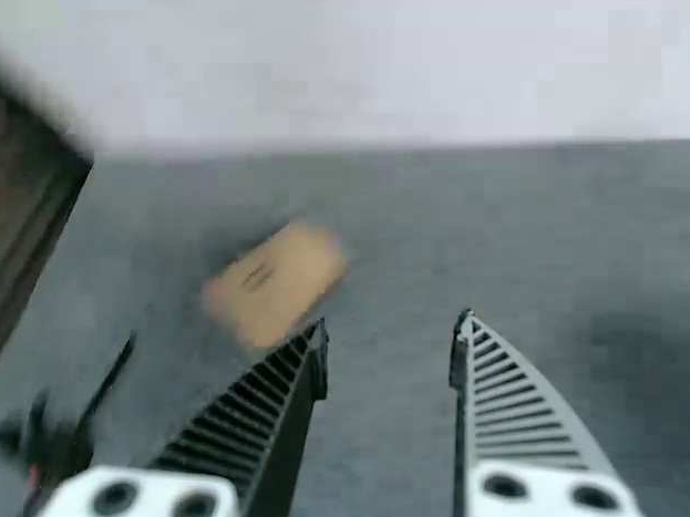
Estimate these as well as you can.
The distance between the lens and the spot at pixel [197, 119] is 44.7 centimetres.
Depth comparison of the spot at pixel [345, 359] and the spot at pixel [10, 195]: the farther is the spot at pixel [10, 195].
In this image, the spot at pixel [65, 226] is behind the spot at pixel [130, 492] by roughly 41.2 centimetres.
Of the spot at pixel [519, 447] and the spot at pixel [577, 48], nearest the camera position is the spot at pixel [519, 447].
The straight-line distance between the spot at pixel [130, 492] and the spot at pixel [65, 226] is 48.1 centimetres.
